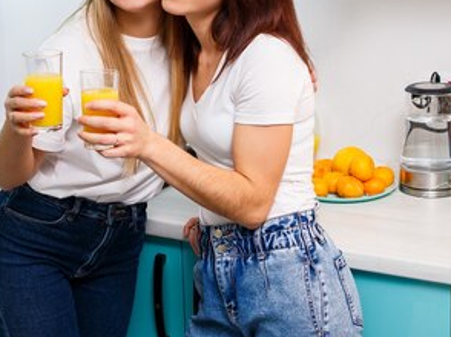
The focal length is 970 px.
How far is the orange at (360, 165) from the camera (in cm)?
220.5
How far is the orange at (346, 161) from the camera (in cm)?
225.8
